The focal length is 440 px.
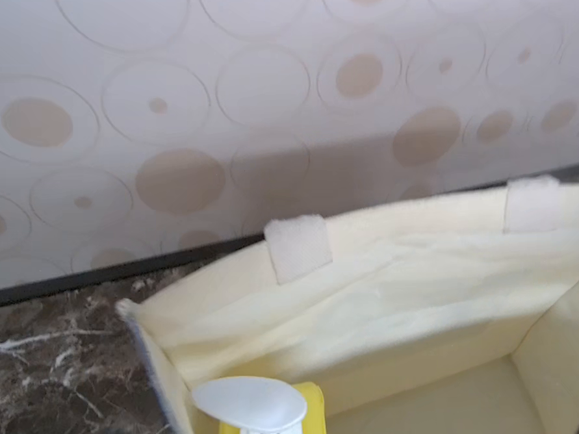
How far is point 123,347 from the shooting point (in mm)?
547

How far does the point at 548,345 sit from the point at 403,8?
0.363 meters

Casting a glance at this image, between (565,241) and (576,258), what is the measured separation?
3.1 cm

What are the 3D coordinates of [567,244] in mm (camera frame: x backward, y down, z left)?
(-308, 20, -212)

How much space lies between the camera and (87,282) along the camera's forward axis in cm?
61.5

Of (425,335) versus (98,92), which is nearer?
(425,335)

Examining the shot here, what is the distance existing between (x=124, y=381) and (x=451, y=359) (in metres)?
0.365

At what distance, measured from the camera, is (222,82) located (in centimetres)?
47.0

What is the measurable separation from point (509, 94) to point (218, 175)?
0.407 m

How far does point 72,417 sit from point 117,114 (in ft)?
0.998

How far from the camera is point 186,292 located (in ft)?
0.815

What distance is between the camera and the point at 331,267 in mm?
274

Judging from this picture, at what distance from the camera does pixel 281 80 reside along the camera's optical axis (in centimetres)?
48.2

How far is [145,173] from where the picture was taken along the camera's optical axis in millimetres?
539

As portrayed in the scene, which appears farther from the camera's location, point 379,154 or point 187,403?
point 379,154

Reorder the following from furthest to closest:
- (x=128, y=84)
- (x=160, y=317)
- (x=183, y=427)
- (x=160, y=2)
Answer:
1. (x=128, y=84)
2. (x=160, y=2)
3. (x=160, y=317)
4. (x=183, y=427)

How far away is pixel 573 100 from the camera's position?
23.57 inches

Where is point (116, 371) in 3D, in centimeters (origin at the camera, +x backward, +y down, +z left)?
(-53.1, 16.3, 19.1)

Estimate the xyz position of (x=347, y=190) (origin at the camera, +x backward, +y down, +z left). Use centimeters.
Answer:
(-64.3, -3.7, -8.8)

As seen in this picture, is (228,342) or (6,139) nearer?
(228,342)

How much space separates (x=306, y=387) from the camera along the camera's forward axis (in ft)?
0.972

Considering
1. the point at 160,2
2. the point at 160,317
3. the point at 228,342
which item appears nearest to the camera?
the point at 160,317

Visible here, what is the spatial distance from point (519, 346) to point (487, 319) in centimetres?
10.9
